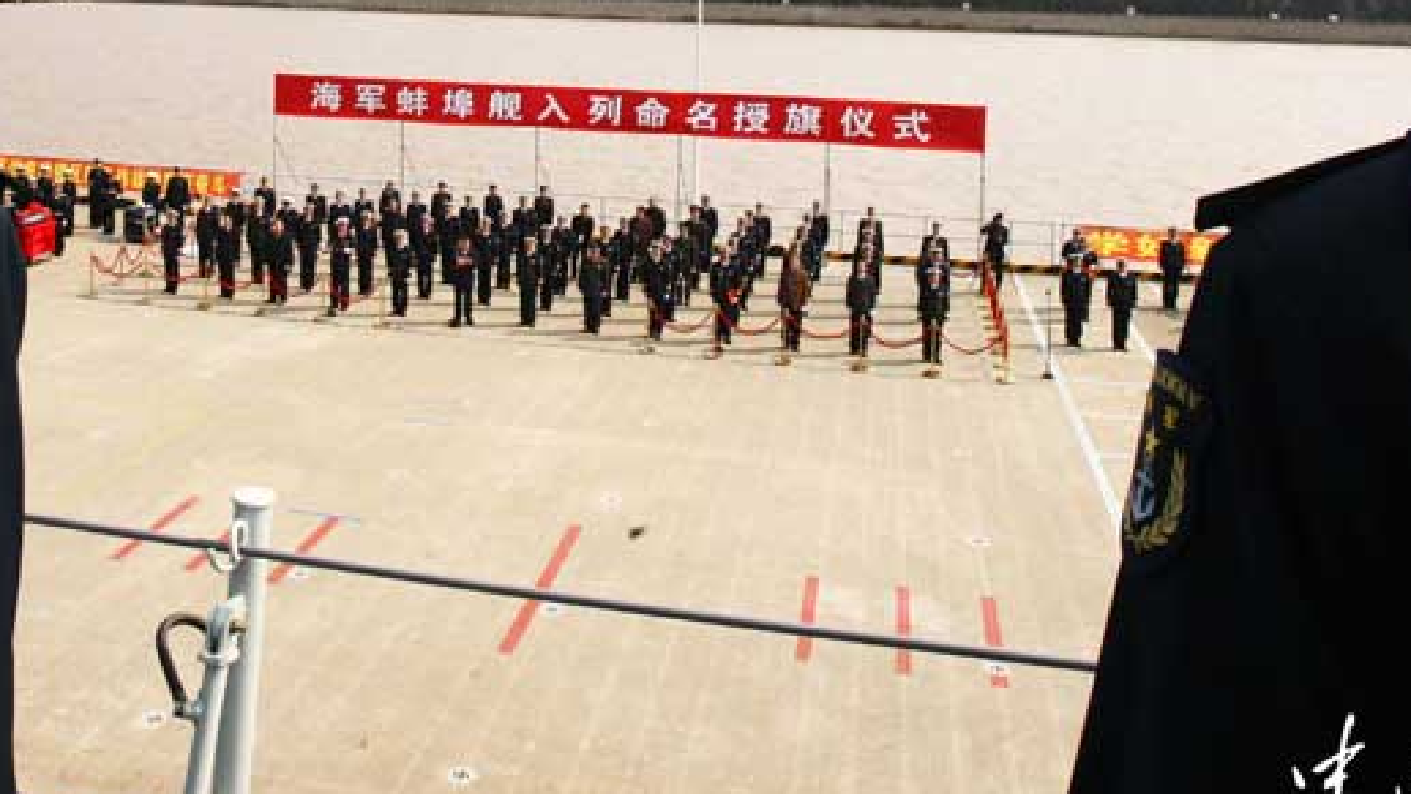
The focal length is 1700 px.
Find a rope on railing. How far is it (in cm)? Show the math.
Location: (571, 601)
Edge pixels: (23, 519), (1087, 667)
Apparent size = sqrt((1087 - 23)**2 + (667 - 519)**2) = 1074 px
Physical size ~ 135.0 cm
Distance from the camera = focal length * physical size / apparent size = 1700 * 135.0 / 1074 = 213.7 cm
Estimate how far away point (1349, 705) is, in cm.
164.5
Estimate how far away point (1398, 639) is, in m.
1.649
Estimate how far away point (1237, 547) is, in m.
1.654
